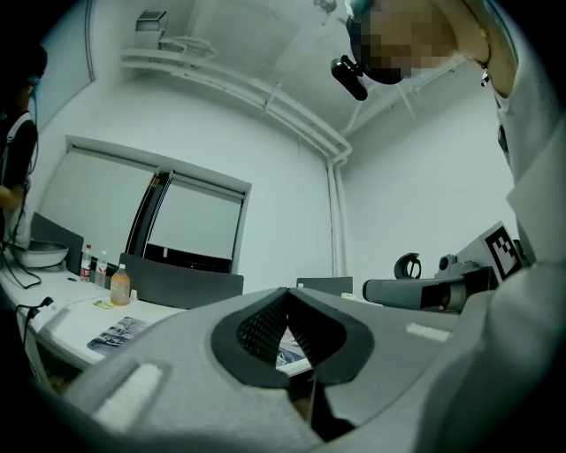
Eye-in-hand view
Based on this photo, what's the distance between point (222, 201) and point (352, 146)? (in meters) Round it. Answer in JSON. Answer: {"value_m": 2.2}
If I'm looking through this camera, how far away is point (293, 210)? (in meters) Round it. Answer in JSON. Answer: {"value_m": 1.3}
Is the gap between the camera and point (222, 201) smaller than 2 m? Answer in JSON. Answer: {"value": true}
Tell me which of point (267, 161) and point (352, 146) sits nearer to the lens. Answer in JSON. Answer: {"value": "point (267, 161)"}
